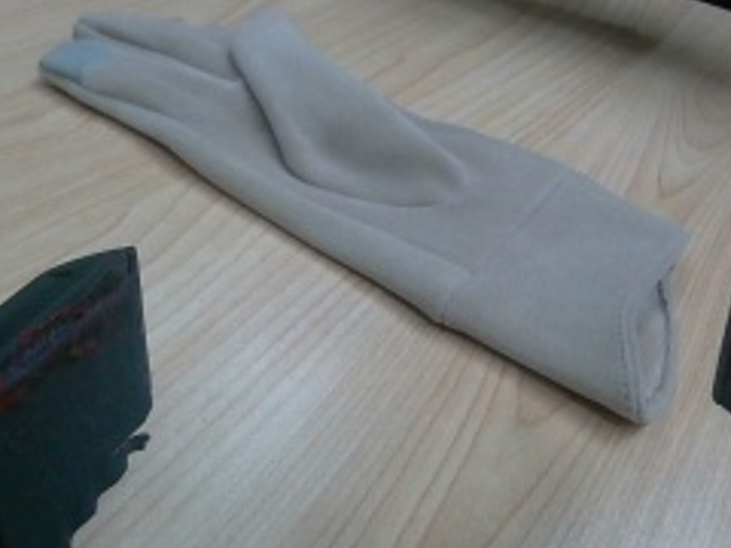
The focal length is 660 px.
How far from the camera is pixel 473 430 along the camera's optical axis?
160mm

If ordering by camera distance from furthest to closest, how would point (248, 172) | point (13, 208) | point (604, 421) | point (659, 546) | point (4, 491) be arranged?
point (248, 172) > point (13, 208) > point (604, 421) > point (659, 546) > point (4, 491)

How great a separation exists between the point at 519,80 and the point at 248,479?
22.7 centimetres

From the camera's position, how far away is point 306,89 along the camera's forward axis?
0.235 meters

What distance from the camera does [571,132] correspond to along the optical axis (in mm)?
272

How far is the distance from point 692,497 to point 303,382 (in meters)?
0.096

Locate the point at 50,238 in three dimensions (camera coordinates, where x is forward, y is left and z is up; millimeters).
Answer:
(190, 90, 10)

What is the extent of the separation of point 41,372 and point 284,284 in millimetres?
118

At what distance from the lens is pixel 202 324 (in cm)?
17.4

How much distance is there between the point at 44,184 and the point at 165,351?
0.081 m

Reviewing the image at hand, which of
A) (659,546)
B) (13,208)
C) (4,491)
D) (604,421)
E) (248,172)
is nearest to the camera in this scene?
(4,491)

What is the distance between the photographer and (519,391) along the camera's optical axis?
0.559 feet

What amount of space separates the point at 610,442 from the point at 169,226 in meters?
0.137

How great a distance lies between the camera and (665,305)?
0.201 metres

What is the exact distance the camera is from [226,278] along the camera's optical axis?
187 millimetres

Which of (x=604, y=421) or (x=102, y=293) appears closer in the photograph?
(x=102, y=293)

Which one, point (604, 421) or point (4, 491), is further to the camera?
point (604, 421)

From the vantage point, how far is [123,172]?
217 millimetres

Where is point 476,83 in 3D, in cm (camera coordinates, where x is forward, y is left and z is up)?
(29.4, -5.0, 8.5)

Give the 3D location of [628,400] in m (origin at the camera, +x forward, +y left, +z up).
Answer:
(0.164, -0.065, -0.031)

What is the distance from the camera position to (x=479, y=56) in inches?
12.43

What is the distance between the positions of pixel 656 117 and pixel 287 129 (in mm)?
170

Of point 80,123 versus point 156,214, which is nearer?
point 156,214
